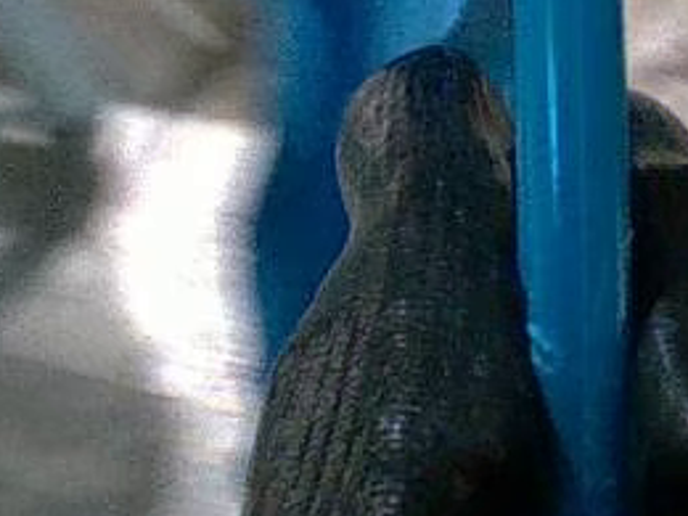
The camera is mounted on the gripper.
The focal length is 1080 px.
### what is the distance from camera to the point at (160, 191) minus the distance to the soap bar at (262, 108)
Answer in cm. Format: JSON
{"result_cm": null}

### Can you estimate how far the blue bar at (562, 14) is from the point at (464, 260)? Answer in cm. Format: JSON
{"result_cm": 1.6}

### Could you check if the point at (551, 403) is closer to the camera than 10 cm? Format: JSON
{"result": true}

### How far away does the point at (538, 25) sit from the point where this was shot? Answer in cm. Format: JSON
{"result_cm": 6.3}

